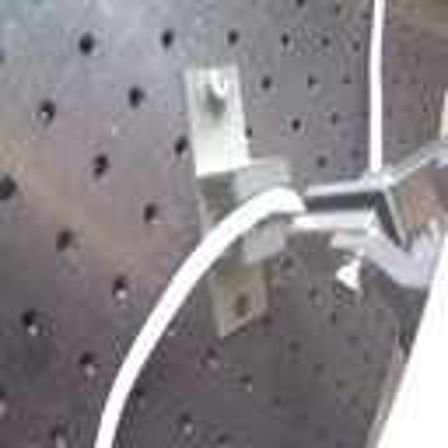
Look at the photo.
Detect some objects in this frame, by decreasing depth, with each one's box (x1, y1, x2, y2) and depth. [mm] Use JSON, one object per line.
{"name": "white cable", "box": [368, 0, 385, 172], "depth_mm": 221}
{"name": "silver screw", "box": [206, 70, 231, 102], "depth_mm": 152}
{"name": "metal mounting bracket", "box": [182, 66, 290, 340], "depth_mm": 135}

